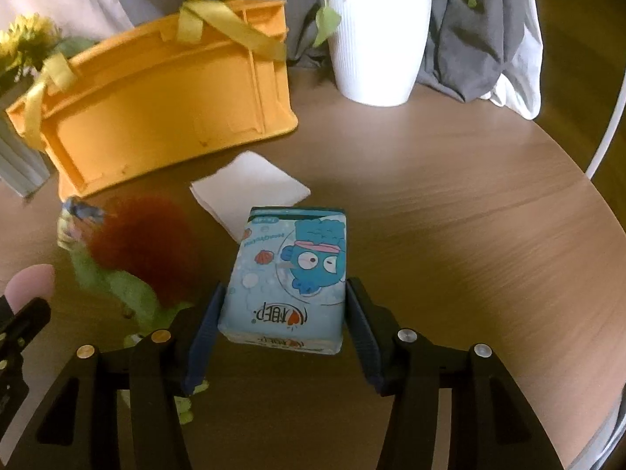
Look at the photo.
I'd like to know the distance between the light-blue tissue pack located at column 284, row 298 and the potted green plant located at column 372, row 21. Looks like 28.0 centimeters.
what is distance of the light-blue tissue pack located at column 284, row 298 to the camera Close to 10.3 centimeters.
At what distance from the camera does the potted green plant located at column 372, row 21 appear? About 22.3 centimeters from the camera.
I need the width of the light-blue tissue pack located at column 284, row 298. Probably around 4.7 centimeters.
